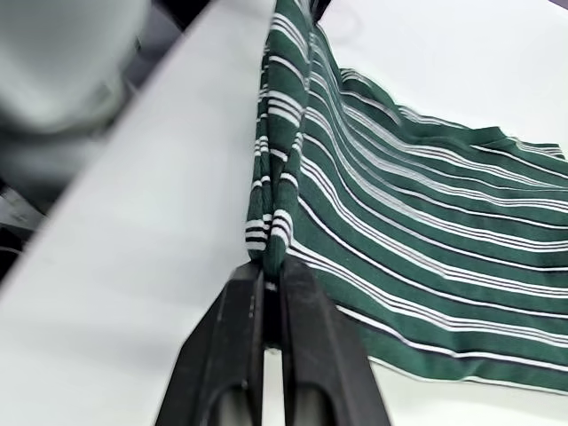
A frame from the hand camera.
- Between point (376, 192) and point (382, 96), what's closest to the camera?
- Point (376, 192)
- Please tell me the depth of point (561, 210) as seen from the camera. Answer in mm. No need to be exact.
- ~223 mm
- Order point (324, 307) and point (493, 385) by distance to the camera: which is closest?
- Point (324, 307)
- What's the camera depth reading for point (365, 93), in mm? No need to be exact.
- ~244 mm
